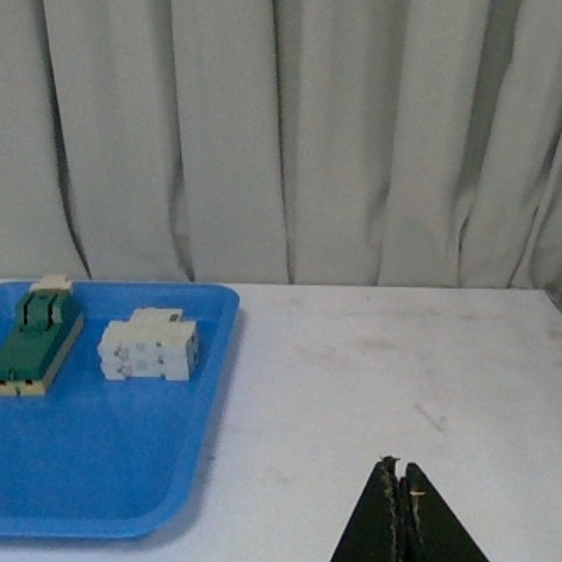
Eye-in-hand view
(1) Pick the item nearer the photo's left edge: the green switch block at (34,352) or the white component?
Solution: the green switch block
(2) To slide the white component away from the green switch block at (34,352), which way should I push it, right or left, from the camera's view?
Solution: right
